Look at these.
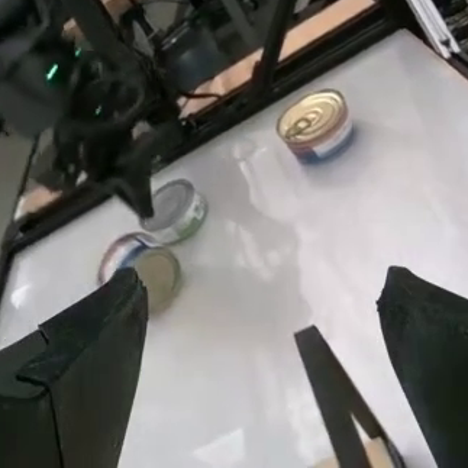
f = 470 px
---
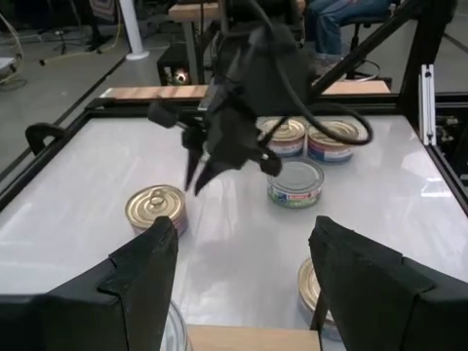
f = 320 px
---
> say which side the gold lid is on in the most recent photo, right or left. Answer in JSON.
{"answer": "left"}
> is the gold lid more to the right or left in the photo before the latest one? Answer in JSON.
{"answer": "right"}
